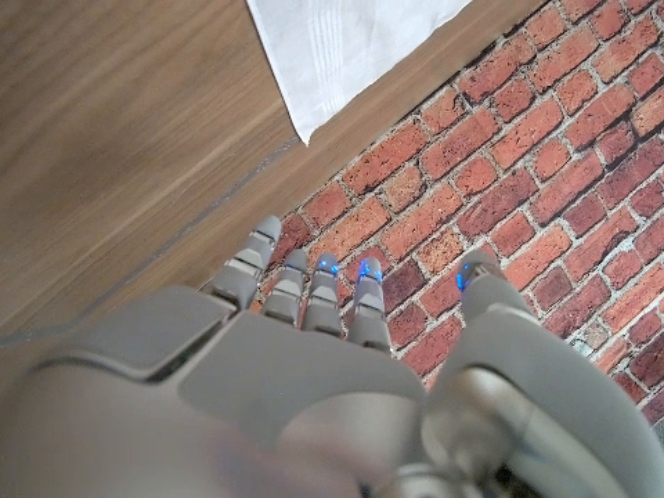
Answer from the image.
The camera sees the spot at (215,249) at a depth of 48.2 centimeters.
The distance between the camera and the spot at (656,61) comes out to 62.8 centimeters.
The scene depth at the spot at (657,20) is 63.3 centimeters.
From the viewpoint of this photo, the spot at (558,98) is 62.2 centimeters away.
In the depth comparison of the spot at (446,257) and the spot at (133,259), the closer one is the spot at (133,259).
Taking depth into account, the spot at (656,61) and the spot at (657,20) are 8.5 centimeters apart.
